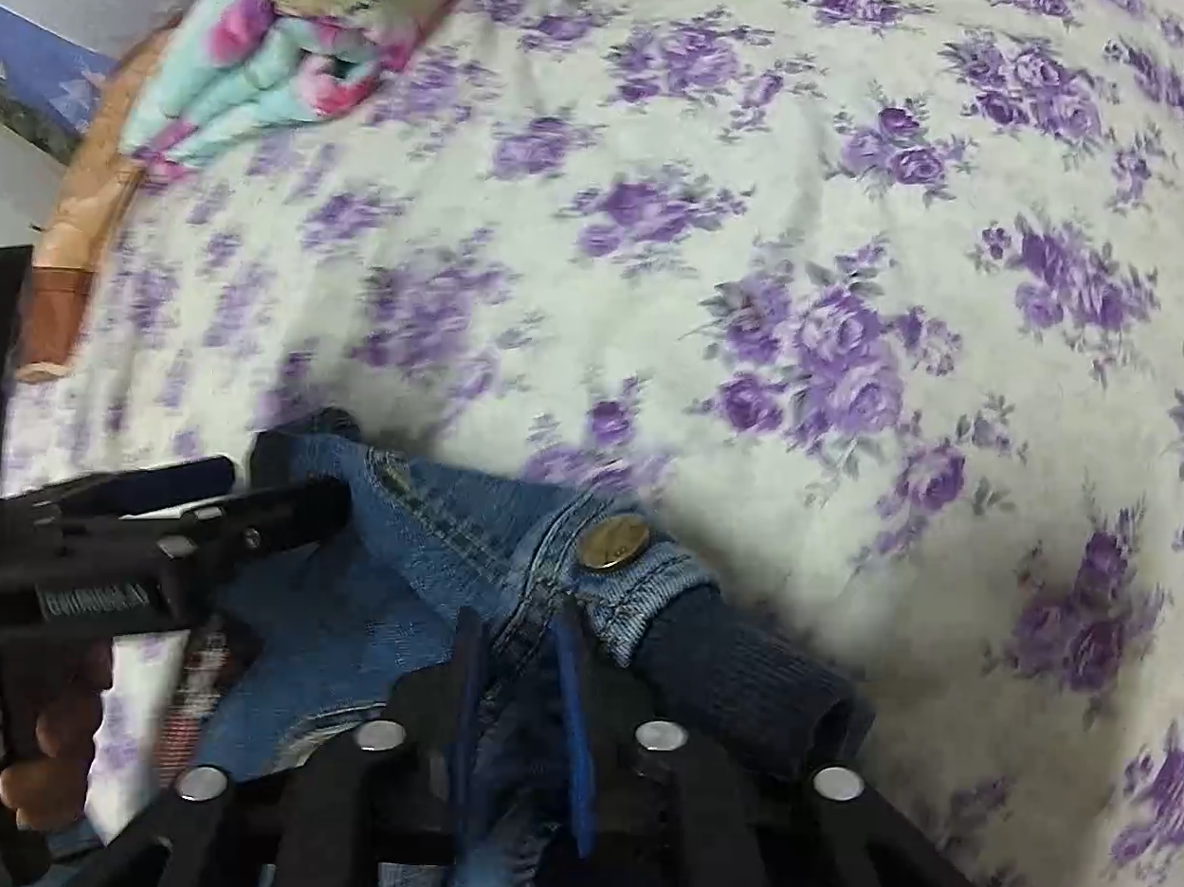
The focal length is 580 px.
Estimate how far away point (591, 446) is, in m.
0.185
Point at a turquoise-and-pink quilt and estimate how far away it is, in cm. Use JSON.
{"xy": [326, 24], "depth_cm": 25.9}
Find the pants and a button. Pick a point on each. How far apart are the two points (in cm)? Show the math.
Pants: pixel (442, 591), depth ≈ 14.5 cm
Button: pixel (613, 545), depth ≈ 12.5 cm
Difference in the image plane ≈ 4.3 cm
Depth difference = 14.5 - 12.5 = 2.0 cm
Straight-line distance = √(difference in the image plane² + depth difference²) = √(4.3² + 2.0²) = 4.7 cm
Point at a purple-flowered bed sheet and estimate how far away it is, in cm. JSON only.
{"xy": [801, 260], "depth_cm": 16.3}
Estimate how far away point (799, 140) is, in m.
0.171
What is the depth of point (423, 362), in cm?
23.1
